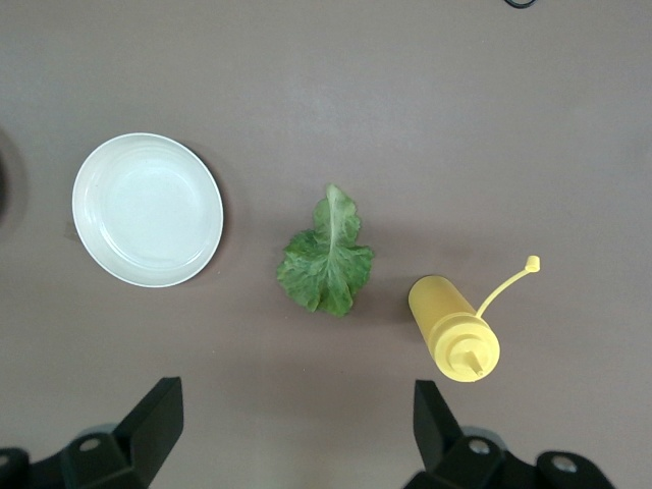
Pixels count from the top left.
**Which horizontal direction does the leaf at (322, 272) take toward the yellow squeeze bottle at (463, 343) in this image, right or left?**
right

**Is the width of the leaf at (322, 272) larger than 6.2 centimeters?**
Yep.

